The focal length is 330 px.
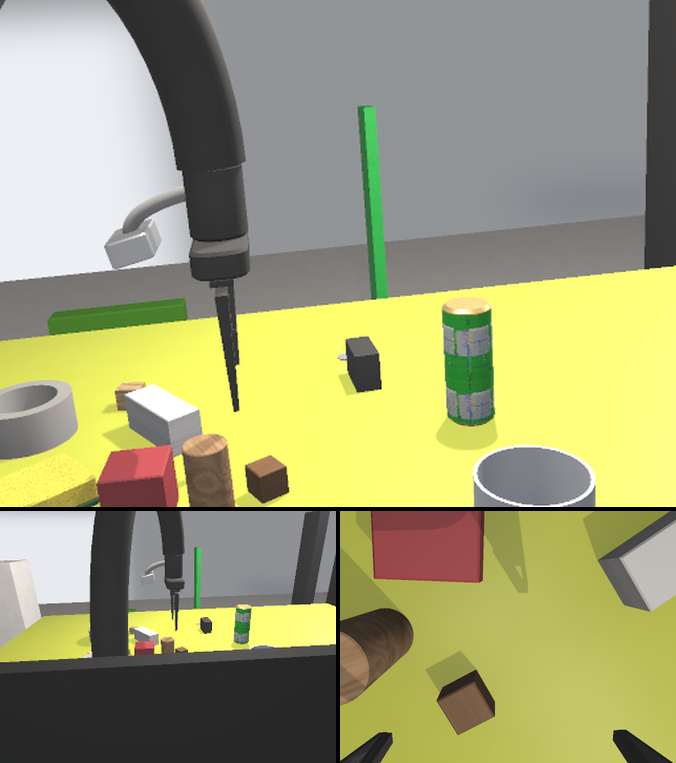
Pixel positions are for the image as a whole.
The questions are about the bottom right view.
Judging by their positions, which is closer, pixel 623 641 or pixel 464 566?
pixel 464 566

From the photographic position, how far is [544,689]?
0.826 feet

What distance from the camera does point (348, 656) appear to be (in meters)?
0.151

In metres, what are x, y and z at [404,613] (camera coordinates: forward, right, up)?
(0.236, -0.075, 0.017)

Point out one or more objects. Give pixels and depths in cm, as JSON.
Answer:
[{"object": "block", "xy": [428, 539], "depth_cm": 17.3}, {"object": "cube", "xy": [466, 702], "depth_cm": 22.0}, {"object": "cylinder", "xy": [355, 654], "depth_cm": 15.1}]

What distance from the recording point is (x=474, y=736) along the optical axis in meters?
0.257

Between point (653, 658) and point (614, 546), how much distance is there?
0.294ft

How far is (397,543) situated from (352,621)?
4.8cm

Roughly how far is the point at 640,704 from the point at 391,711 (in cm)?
19.5

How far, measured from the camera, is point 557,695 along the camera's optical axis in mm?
253

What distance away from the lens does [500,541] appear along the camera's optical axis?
9.03 inches

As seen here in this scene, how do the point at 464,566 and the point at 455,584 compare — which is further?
the point at 455,584

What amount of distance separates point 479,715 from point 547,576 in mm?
110

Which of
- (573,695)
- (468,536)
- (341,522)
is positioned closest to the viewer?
(468,536)

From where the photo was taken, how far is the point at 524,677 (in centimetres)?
24.9

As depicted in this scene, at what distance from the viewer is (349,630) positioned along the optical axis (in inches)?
6.13

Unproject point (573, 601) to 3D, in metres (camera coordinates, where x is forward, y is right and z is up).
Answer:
(0.239, 0.048, 0.026)

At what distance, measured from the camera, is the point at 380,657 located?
17.0 centimetres
